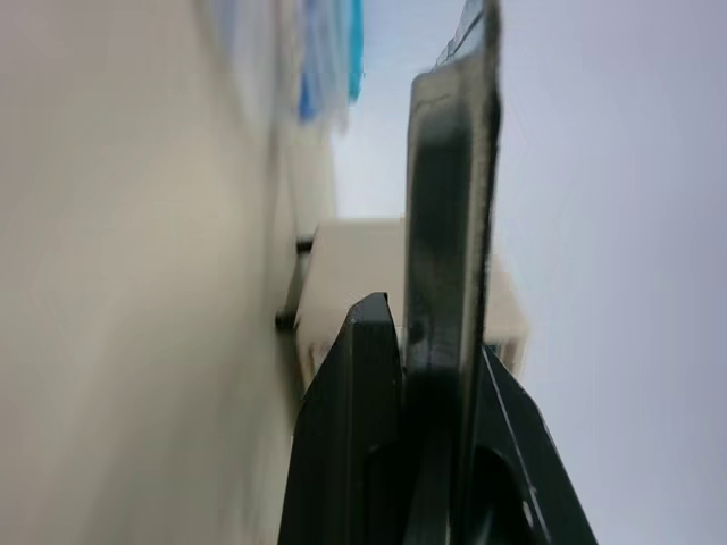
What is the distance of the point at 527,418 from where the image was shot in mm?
67

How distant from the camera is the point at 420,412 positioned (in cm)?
6.0

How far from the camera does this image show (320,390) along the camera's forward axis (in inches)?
2.74

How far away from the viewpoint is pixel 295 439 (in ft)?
0.218

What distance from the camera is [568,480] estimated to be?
0.061 meters
